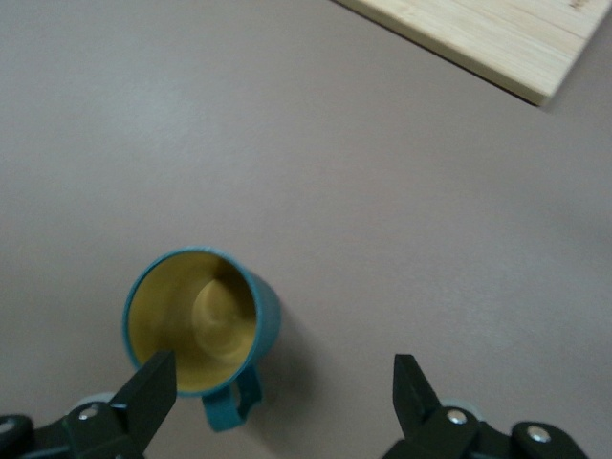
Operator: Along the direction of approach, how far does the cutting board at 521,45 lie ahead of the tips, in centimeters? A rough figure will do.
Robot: approximately 17 centimeters
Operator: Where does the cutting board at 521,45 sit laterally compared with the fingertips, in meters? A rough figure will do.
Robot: 0.19 meters right
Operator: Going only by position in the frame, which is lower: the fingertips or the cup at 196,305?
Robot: the fingertips
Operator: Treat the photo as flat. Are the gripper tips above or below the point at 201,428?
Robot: above
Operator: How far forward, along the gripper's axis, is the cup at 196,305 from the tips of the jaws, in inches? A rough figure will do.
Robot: approximately 6 inches
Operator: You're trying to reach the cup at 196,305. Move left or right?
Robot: left
